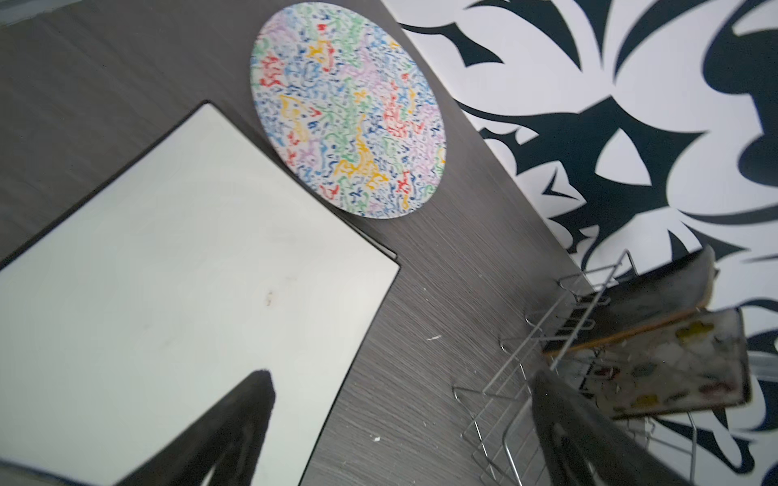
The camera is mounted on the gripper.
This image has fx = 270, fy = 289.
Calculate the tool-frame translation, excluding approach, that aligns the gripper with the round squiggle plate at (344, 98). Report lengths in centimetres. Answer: left 6.0 centimetres, then up 7.6 centimetres
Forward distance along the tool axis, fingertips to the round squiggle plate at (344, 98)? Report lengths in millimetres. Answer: 294 millimetres
